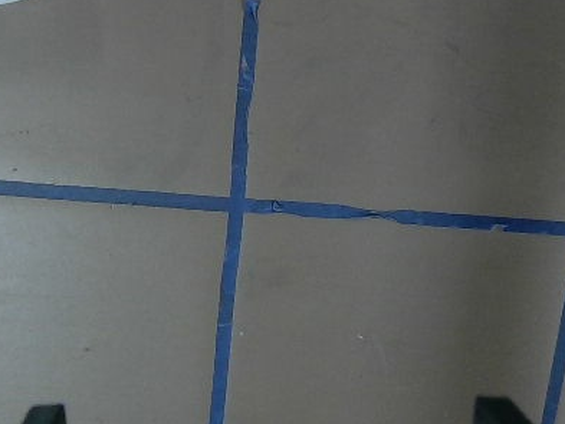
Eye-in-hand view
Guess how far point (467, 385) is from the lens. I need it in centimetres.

49.2cm

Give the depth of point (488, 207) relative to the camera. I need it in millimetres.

463mm

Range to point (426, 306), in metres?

0.475m

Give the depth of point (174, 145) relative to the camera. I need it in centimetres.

42.8cm

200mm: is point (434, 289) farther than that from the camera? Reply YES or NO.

YES

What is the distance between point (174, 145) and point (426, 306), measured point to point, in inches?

8.1in

